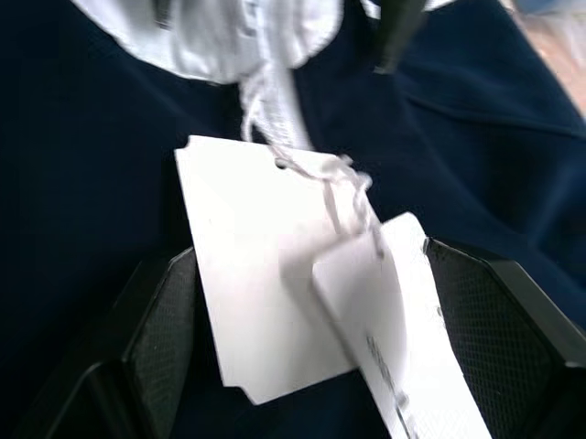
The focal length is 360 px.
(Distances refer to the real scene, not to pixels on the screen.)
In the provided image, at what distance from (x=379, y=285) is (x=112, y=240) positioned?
0.070 meters

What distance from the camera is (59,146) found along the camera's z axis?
84mm

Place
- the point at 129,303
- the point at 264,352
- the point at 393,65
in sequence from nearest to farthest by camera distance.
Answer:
the point at 129,303, the point at 264,352, the point at 393,65

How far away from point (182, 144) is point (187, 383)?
0.207ft

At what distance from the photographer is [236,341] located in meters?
0.086

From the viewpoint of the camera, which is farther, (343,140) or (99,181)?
(343,140)

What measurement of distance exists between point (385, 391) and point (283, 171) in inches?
2.71

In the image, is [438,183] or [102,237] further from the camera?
[438,183]

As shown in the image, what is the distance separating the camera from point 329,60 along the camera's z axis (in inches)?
5.38

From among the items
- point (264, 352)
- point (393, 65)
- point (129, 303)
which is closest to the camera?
point (129, 303)

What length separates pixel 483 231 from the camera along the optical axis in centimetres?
13.4

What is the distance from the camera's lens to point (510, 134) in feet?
0.497

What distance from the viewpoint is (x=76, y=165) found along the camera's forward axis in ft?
0.279

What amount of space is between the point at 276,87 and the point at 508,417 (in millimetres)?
108

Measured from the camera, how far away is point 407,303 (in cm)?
10.2

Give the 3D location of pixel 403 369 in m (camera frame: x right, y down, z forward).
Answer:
(0.032, 0.041, 0.099)

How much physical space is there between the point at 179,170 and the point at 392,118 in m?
0.083

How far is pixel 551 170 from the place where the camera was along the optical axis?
0.145m

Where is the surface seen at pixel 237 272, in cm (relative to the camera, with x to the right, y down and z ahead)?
(-1.3, 1.3, 9.2)

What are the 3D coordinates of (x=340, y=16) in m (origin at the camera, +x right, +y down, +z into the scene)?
(0.020, -0.080, 0.141)

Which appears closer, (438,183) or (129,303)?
(129,303)

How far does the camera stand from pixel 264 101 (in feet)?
0.395

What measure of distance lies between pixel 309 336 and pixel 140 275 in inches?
1.85
